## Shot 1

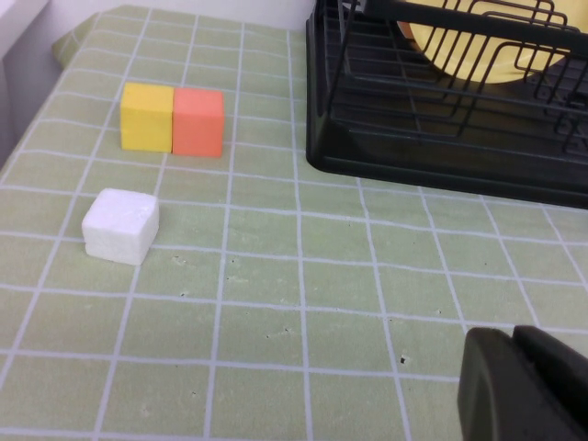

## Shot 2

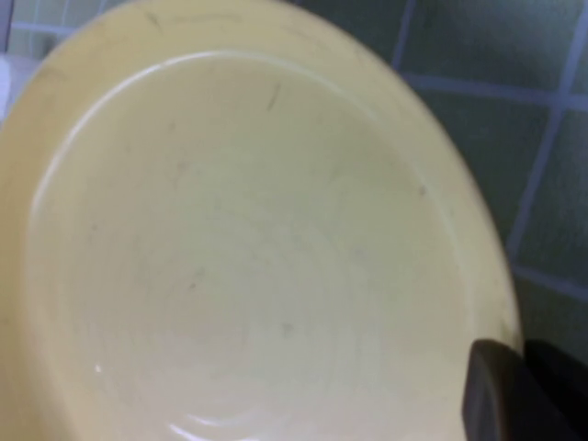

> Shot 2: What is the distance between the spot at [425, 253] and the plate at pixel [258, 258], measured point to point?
0.048 metres
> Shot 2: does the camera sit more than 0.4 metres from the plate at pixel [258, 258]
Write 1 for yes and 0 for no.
0
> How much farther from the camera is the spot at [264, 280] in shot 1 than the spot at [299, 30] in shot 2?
0.192 metres
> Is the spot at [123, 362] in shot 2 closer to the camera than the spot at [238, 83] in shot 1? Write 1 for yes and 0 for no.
1
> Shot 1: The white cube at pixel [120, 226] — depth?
0.319 metres
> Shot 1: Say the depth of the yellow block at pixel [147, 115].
0.399 metres
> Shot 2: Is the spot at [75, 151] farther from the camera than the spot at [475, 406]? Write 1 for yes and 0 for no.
1
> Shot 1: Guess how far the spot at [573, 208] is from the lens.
0.441 metres
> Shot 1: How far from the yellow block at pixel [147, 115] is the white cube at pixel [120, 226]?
0.114 metres
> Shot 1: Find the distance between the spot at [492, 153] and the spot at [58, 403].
0.343 metres
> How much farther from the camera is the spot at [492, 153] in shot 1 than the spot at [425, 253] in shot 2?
0.295 metres
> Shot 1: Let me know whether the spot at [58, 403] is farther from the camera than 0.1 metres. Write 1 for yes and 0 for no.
1
